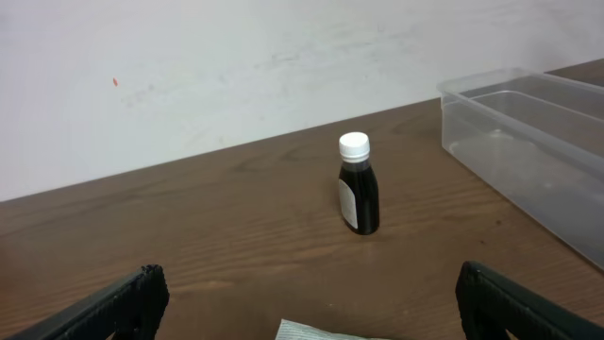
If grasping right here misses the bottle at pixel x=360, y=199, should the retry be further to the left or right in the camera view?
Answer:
right
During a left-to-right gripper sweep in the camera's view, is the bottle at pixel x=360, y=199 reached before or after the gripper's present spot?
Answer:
after
